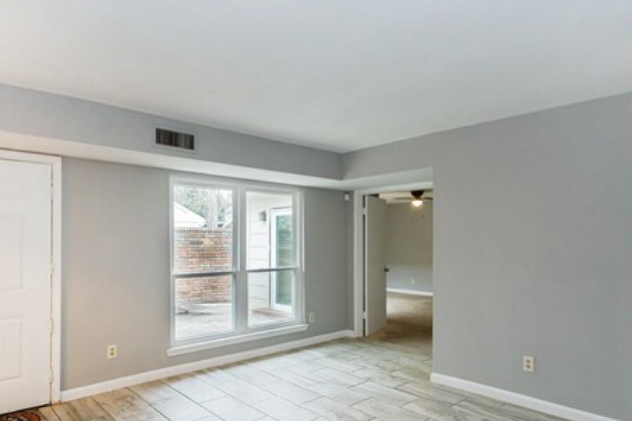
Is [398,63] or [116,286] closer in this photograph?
[398,63]

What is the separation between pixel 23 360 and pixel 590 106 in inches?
206

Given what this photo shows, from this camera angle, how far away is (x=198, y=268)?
488 cm

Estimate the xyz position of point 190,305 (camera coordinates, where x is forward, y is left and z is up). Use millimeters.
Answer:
(4790, 1438, -1112)

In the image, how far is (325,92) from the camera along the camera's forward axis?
3285 mm

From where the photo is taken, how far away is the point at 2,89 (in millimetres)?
3133

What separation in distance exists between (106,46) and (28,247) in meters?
2.16

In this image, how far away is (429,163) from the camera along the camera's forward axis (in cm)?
442

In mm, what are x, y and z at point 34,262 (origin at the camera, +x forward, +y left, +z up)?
(3758, 2479, -473)

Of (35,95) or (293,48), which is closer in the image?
(293,48)

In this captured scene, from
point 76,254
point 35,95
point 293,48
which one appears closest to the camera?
point 293,48

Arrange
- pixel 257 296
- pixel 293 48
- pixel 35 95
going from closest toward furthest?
pixel 293 48
pixel 35 95
pixel 257 296

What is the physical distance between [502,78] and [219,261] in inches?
142

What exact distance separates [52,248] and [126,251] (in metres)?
0.63

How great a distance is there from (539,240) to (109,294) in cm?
407

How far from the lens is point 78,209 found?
4001 millimetres

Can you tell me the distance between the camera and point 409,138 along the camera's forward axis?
462 cm

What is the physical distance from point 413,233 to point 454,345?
7655 millimetres

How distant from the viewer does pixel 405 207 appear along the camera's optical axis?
11.9 metres

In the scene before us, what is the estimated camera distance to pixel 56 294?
3.83 meters

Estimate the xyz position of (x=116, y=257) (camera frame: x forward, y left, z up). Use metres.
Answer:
(4.20, 1.97, -0.48)

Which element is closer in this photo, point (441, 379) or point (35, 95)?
point (35, 95)

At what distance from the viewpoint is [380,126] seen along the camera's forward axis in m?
4.18
